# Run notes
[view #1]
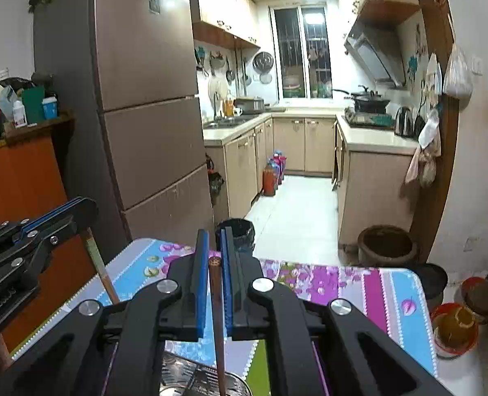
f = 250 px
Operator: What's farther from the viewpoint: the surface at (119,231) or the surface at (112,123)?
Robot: The surface at (119,231) is the more distant one.
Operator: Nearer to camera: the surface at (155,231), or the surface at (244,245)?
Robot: I'd say the surface at (155,231).
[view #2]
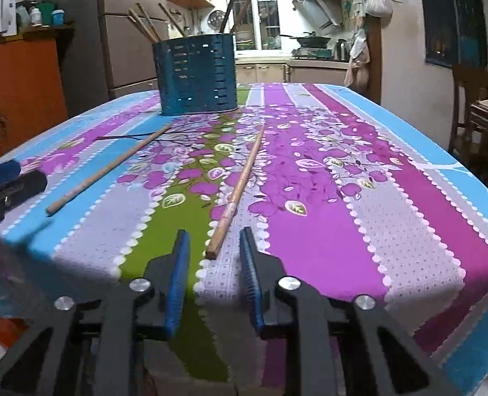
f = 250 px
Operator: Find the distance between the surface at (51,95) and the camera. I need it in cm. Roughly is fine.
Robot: Approximately 78 cm.
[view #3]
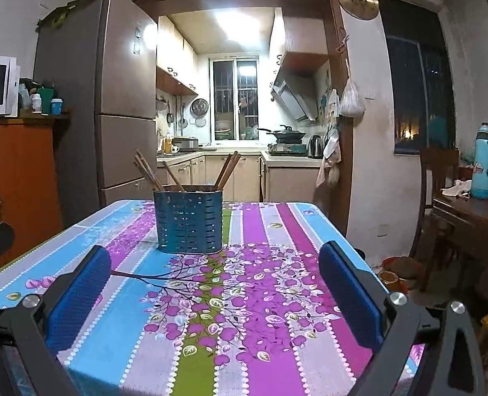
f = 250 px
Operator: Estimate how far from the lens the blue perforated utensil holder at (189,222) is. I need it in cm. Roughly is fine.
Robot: 51 cm from the camera.
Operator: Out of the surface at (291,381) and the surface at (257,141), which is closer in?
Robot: Pretty sure it's the surface at (291,381).
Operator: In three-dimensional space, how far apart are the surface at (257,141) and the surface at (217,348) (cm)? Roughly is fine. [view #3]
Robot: They're about 372 cm apart.
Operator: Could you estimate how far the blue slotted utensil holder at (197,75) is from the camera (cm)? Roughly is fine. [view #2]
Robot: Estimated at 38 cm.
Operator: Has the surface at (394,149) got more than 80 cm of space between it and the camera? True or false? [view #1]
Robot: true
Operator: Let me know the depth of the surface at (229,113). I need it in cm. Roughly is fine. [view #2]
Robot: I'd estimate 40 cm.
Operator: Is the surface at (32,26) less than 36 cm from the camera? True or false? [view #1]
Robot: false
